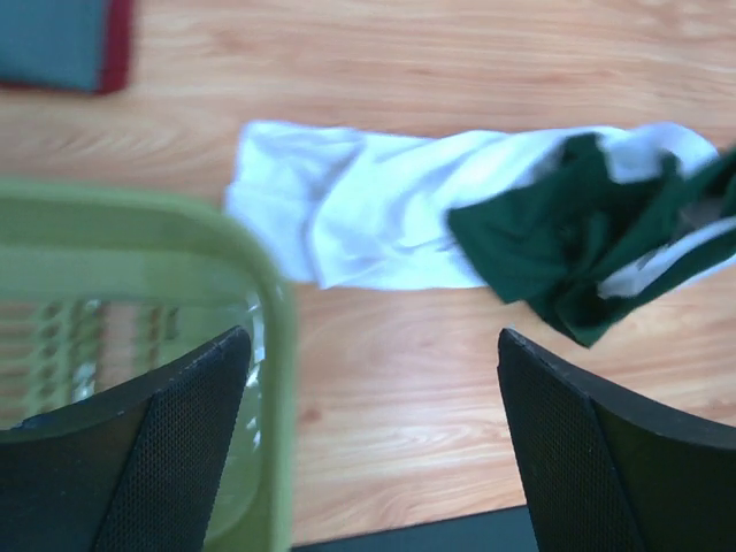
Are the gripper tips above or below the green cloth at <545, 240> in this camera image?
In the camera image, the gripper tips are below the green cloth at <545, 240>.
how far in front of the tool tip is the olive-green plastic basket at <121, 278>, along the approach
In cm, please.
15.4 cm or so.
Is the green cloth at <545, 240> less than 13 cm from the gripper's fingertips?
no
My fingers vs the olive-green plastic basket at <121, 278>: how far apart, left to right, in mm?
207 mm to the left, more or less.
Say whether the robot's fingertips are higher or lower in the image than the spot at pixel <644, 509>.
The robot's fingertips are higher in the image.
